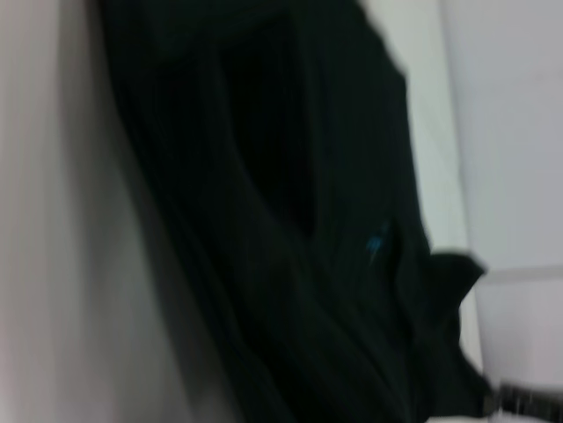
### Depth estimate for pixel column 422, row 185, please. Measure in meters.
Roughly 0.719 m from the viewpoint.

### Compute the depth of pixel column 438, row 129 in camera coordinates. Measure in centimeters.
Maybe 92.4 cm.

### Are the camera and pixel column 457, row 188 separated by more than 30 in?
Yes.

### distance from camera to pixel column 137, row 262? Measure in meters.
0.201 m from the camera.

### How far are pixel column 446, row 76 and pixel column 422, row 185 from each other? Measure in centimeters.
About 47.5 cm apart.

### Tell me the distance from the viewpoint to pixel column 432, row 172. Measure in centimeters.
80.8 cm from the camera.

